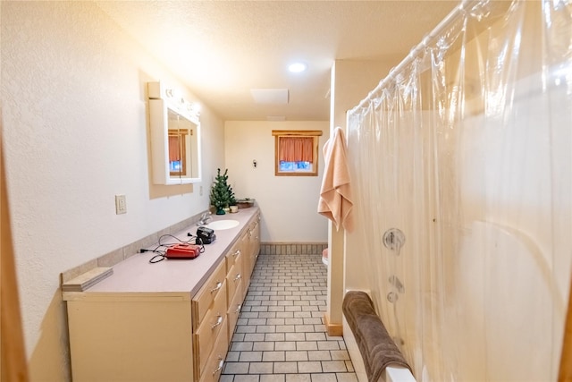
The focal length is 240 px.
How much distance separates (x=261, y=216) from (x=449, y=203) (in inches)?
133

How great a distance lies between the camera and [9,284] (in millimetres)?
359

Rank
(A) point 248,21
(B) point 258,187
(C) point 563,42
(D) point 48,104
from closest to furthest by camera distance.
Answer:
(C) point 563,42
(D) point 48,104
(A) point 248,21
(B) point 258,187

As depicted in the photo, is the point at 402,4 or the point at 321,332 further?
the point at 321,332

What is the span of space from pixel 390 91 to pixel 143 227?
1790 mm

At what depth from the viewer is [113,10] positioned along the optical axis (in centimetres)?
130

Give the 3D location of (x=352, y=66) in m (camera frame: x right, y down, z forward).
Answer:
(0.54, -1.01, 1.94)

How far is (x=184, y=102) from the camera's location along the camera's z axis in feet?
7.23

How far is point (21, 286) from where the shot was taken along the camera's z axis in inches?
35.6

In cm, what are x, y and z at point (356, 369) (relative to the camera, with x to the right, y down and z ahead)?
(47, 121, 161)

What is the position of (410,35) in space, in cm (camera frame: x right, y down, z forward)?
(82, -103, 158)

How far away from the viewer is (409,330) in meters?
1.22

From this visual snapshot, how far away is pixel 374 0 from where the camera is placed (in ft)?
4.12

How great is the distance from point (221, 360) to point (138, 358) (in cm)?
60

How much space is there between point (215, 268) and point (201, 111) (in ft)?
7.06

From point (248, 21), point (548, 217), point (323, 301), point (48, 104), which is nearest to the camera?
point (548, 217)

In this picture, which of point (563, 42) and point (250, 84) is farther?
point (250, 84)

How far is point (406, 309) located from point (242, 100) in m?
2.66

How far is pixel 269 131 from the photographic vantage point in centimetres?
405

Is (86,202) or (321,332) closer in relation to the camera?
(86,202)

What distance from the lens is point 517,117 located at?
69cm

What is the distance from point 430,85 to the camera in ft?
3.19

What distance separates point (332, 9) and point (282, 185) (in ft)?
9.71
